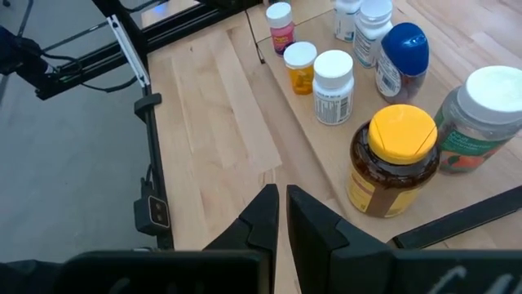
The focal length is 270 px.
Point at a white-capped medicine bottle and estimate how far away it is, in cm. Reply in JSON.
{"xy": [332, 84], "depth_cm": 30.0}
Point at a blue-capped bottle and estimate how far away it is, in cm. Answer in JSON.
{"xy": [403, 61], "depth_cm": 29.7}
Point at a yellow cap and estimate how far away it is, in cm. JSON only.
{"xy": [403, 129], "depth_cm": 19.9}
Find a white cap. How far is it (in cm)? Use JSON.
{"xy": [490, 93], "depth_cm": 21.7}
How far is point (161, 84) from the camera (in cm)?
56.9
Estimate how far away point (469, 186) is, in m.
0.294
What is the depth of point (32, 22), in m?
2.965
